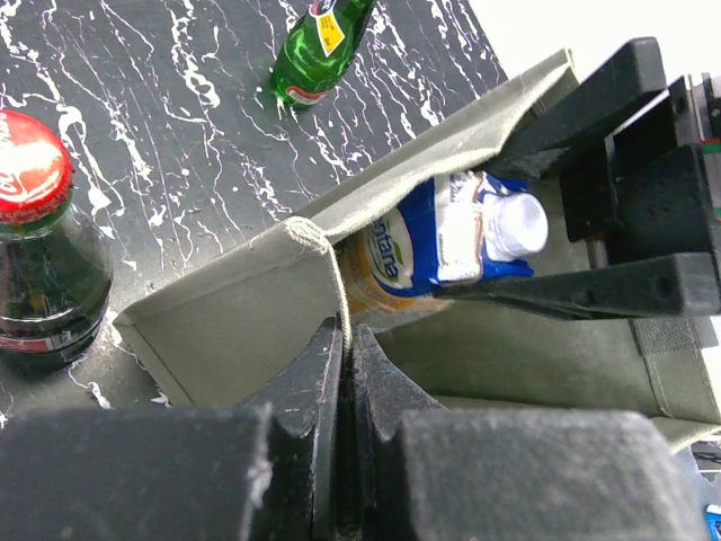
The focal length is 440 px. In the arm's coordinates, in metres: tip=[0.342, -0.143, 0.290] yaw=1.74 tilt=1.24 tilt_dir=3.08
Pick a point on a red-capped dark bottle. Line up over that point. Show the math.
Red-capped dark bottle: pixel (39, 259)
Going straight down, the gripper lands at: (172, 377)
Error right in the image ≈ -0.092 m
Error up in the image ≈ 0.022 m
Image right, in the arm's axes = (cos(yaw), sin(yaw)) = (cos(1.74), sin(1.74)) = (-0.168, 0.986)
Image up, in the arm's axes = (-sin(yaw), cos(yaw)) = (-0.986, -0.168)
Move = error right × image right + error up × image up = -0.092 × (-0.168, 0.986) + 0.022 × (-0.986, -0.168) = (-0.006, -0.094) m
New position = tip + move = (0.342, -0.143) + (-0.006, -0.094) = (0.336, -0.237) m
Distance to move = √((-0.006)² + (-0.094)²) = 0.094 m
Already lined up (within 0.02 m)? 0.094 ≥ 0.02, so no
